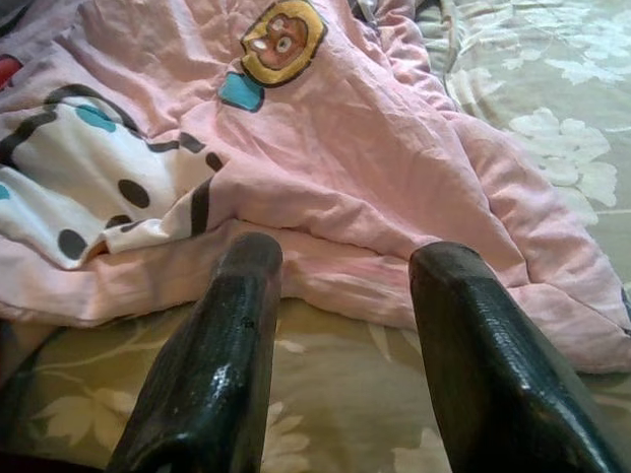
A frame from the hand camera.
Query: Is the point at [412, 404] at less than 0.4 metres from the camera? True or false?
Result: True.
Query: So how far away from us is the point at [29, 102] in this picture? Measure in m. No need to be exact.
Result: 0.29 metres.
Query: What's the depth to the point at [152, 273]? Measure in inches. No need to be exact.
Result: 10 inches.
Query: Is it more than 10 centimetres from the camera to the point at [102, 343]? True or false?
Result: True.
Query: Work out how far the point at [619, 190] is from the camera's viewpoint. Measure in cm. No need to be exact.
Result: 28 centimetres.
